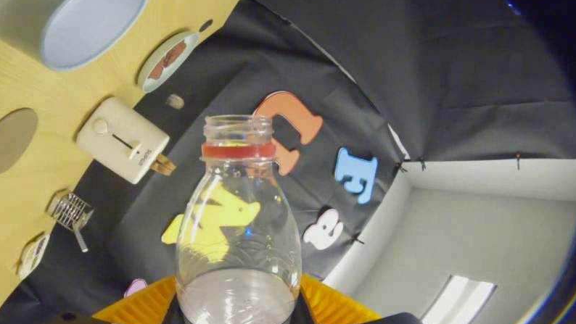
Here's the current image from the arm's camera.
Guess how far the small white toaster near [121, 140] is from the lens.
34.7 centimeters
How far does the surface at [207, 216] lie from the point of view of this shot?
8.8 centimeters
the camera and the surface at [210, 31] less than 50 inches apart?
Yes
